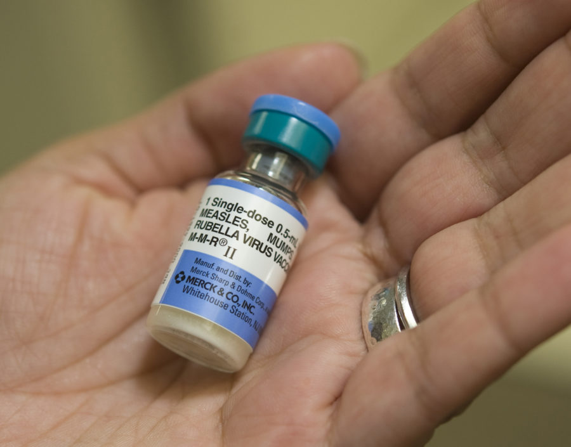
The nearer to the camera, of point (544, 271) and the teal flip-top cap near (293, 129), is point (544, 271).
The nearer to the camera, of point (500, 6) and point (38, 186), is point (500, 6).
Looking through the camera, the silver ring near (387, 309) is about 10.7 centimeters away.
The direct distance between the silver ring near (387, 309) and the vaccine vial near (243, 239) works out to 2.2 centimeters.
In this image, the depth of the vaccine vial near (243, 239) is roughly 10.9 centimeters.
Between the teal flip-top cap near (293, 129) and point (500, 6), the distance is 3.4 centimeters.
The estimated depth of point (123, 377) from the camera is 12.0 centimeters.
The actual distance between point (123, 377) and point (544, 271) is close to 6.5 centimeters.
